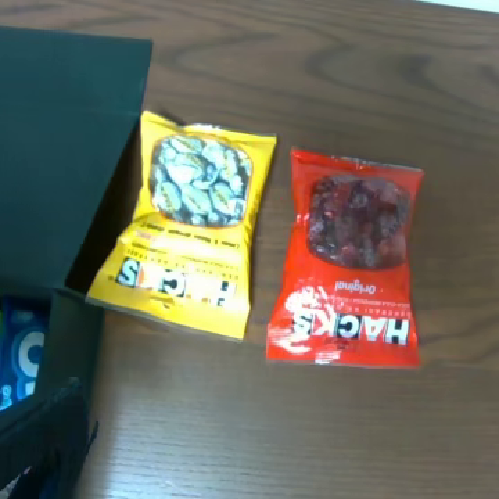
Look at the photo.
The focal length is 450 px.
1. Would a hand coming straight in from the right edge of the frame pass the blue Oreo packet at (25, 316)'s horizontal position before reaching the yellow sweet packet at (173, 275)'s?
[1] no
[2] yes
1
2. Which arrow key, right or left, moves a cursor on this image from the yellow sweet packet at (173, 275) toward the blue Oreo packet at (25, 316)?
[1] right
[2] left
2
